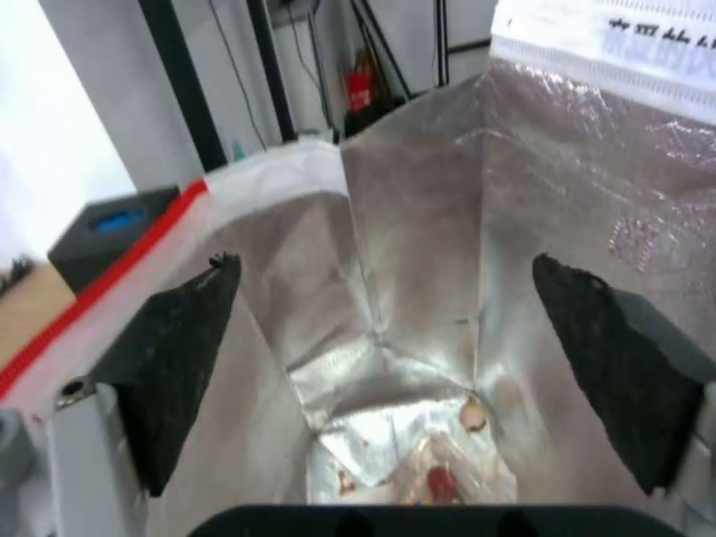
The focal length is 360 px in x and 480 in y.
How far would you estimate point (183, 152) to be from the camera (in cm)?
84.3

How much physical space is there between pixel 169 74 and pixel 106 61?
0.102 metres

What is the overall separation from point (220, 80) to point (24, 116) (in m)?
0.445

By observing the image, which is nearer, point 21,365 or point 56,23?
point 21,365

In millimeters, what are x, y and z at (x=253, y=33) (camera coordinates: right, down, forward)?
(-339, -574, 1169)

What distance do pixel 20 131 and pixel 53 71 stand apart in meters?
0.137

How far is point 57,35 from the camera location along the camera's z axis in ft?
1.847

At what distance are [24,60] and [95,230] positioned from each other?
22.0cm

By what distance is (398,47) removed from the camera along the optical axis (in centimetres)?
255.8

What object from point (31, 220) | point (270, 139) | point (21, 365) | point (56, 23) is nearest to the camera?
point (21, 365)

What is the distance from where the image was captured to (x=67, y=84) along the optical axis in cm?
59.7

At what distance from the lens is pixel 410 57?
2588 millimetres

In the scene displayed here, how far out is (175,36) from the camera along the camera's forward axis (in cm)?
67.2

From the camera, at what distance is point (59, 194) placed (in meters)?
0.713

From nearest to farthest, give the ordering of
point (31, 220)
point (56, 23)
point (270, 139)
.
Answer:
point (56, 23) → point (31, 220) → point (270, 139)

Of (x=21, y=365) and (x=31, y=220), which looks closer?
(x=21, y=365)

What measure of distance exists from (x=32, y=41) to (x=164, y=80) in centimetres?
24.0

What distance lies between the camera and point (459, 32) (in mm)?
2523

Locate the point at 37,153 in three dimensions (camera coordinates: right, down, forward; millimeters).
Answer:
(-595, -163, 668)

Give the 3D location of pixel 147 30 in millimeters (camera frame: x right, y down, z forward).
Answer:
(-432, -367, 735)

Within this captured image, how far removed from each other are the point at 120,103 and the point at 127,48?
0.085 metres

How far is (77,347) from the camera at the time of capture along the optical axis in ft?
0.529

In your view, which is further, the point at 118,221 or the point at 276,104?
the point at 276,104
